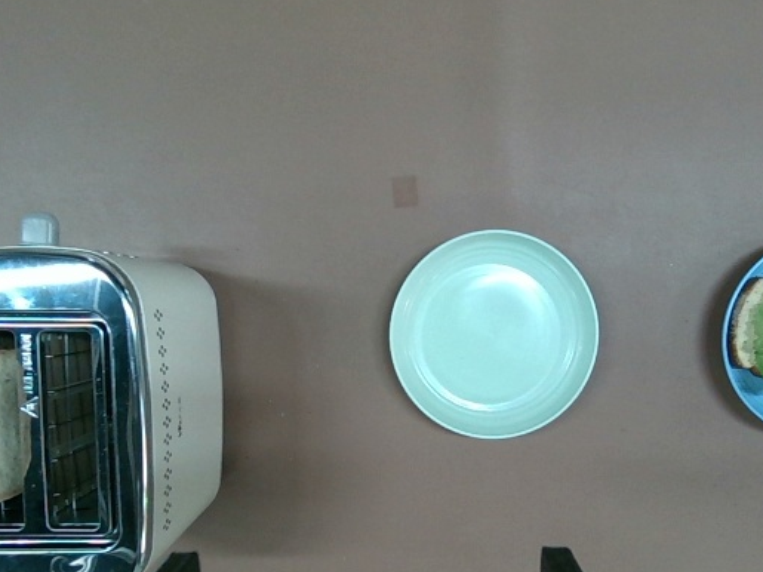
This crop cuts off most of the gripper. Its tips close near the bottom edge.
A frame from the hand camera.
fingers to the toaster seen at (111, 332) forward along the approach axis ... 225 mm
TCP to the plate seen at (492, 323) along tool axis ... 404 mm
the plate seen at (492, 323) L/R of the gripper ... right
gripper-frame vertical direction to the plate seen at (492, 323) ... up
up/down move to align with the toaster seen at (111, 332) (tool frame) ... 52 mm up
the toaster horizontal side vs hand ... left
